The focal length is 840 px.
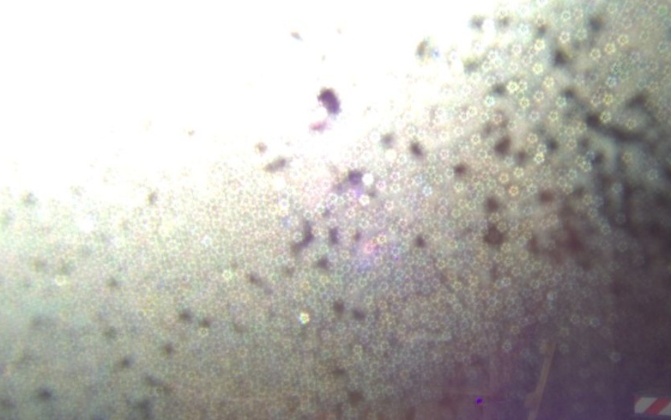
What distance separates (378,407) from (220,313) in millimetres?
13215

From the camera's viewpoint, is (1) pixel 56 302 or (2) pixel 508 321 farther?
(1) pixel 56 302

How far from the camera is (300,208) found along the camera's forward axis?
23484 millimetres

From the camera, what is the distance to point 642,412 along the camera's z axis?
284 inches

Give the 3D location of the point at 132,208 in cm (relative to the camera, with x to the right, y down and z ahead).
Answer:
(-606, 0, 2653)

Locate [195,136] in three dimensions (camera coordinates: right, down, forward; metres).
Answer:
(-2.87, -1.43, 18.27)

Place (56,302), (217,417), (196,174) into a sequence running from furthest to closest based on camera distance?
(196,174)
(56,302)
(217,417)

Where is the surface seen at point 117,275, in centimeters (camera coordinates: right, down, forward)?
(-486, 146, 1964)

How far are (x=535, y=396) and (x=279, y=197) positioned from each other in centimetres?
1469

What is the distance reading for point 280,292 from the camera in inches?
922

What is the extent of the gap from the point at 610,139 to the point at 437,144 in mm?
3512

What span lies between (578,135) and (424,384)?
23.0 feet

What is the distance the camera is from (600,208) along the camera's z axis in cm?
788

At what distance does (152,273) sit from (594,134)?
1067 centimetres

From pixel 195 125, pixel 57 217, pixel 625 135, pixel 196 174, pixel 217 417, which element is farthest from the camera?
pixel 57 217

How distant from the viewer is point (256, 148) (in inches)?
737

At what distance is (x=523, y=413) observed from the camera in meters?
8.93

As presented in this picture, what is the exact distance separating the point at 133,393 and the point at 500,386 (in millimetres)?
6255

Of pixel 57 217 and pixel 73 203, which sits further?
pixel 57 217

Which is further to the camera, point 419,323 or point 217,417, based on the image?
point 217,417

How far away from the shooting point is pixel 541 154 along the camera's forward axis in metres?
17.2

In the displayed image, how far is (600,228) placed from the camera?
7.86 metres

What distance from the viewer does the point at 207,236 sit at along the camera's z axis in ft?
98.0
